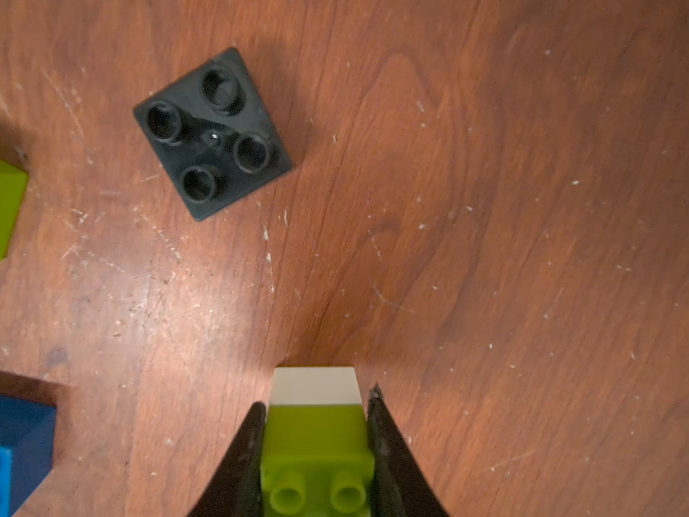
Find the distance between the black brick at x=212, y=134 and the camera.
0.074m.
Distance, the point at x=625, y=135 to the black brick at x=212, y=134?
0.133m.
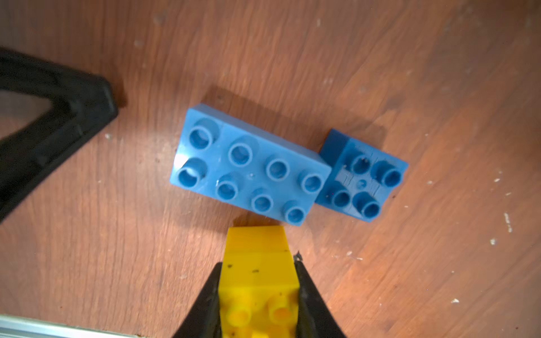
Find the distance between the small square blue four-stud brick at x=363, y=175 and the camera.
0.082m.
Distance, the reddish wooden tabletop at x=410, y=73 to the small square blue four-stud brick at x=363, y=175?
0.053m.
